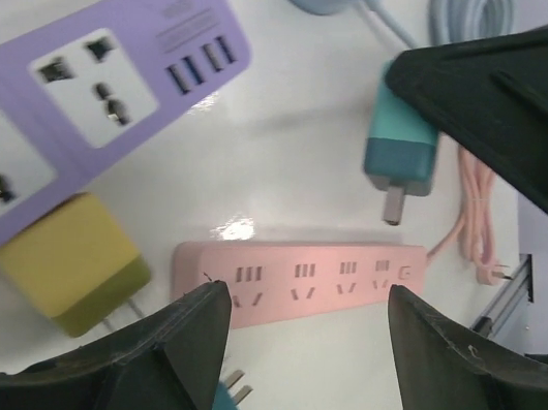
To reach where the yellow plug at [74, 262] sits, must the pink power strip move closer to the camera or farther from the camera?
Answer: closer
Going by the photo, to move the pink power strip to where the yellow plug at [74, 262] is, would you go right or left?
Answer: left
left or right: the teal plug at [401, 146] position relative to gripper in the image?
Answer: right
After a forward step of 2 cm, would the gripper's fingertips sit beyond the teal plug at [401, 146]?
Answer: nope
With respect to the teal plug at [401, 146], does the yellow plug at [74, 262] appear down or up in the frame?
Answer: down
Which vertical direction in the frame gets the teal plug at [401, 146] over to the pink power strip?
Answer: down
